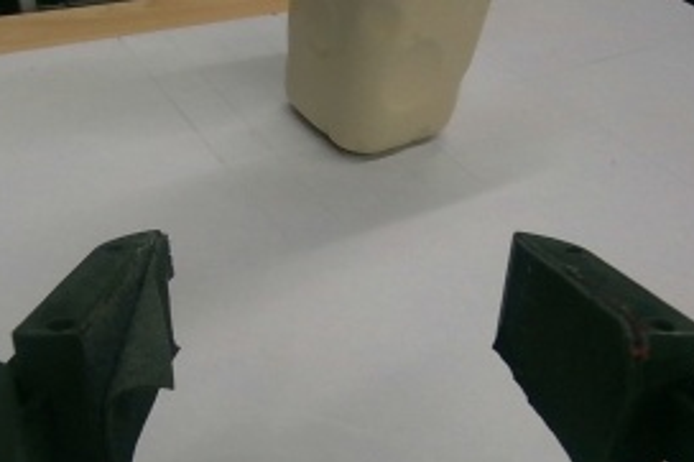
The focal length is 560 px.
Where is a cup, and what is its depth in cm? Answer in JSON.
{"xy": [381, 67], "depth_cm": 26.1}
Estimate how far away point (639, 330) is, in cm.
7.5
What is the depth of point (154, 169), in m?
0.28
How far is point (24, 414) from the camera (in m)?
0.07
